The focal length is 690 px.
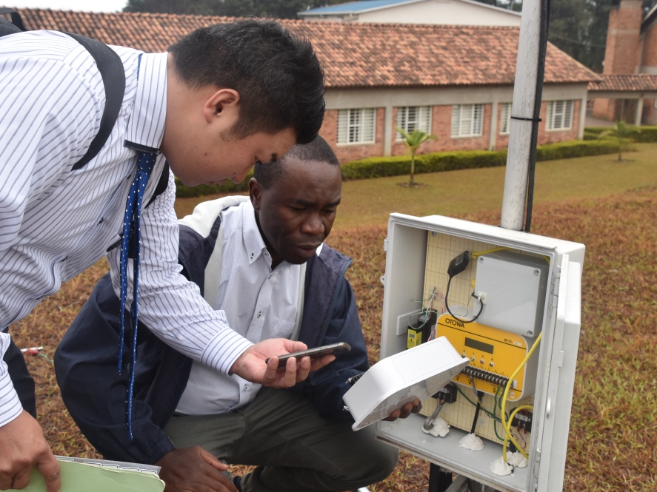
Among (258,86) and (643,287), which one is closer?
(258,86)

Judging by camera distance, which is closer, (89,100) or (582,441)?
(89,100)

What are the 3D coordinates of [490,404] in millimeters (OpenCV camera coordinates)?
(546, 533, 2327)

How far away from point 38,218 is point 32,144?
29 centimetres

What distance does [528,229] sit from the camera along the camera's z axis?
288 cm

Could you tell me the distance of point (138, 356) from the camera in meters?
2.56

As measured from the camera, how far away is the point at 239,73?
1626 millimetres

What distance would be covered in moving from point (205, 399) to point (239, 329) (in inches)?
11.1

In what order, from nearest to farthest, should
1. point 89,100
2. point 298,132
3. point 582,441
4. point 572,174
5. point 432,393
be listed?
point 89,100
point 298,132
point 432,393
point 582,441
point 572,174

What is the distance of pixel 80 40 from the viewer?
1.59 m

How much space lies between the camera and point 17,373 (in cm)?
202

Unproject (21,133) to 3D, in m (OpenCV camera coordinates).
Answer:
(-0.60, -0.22, 1.37)

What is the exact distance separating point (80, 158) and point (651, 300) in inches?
192

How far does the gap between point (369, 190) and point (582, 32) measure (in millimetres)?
29452

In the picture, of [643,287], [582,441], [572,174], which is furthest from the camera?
[572,174]

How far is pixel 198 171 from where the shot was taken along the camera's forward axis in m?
1.75

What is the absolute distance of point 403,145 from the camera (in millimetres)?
23579

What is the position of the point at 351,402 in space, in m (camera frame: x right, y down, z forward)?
(0.07, 0.46, 2.05)

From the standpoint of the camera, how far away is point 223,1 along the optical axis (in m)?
24.0

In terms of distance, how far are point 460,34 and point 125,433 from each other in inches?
1024

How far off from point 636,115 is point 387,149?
15.9 metres

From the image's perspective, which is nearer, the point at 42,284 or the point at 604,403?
the point at 42,284

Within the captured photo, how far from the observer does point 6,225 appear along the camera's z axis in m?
1.42
